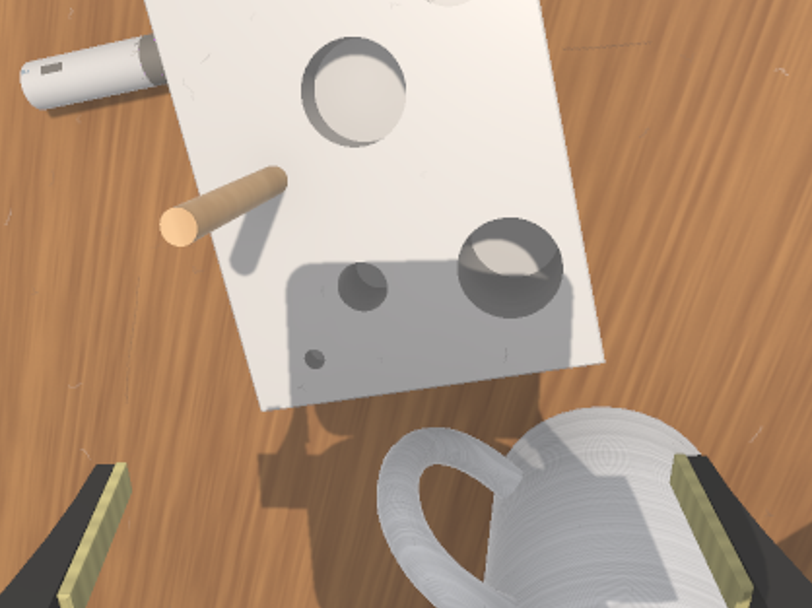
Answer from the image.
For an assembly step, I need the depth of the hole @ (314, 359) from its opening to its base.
Approx. 0.6 centimeters.
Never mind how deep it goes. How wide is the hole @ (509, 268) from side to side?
Approx. 2.4 centimeters.
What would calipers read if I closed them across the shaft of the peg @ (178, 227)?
Approx. 0.7 centimeters.
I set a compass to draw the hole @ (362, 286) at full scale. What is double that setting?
Approx. 1.2 centimeters.
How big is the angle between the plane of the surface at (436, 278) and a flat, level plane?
Approx. 0 degrees.
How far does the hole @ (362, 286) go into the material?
Approx. 2.1 centimeters.
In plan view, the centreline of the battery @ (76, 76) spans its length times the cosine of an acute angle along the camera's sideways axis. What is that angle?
Approx. 10 degrees.
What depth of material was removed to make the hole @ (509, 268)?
Approx. 3.7 centimeters.
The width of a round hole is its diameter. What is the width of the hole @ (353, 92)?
Approx. 2.5 centimeters.
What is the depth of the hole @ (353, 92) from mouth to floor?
Approx. 1.1 centimeters.
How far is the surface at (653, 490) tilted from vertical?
Approx. 0 degrees.
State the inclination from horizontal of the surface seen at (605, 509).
Approx. 90 degrees.
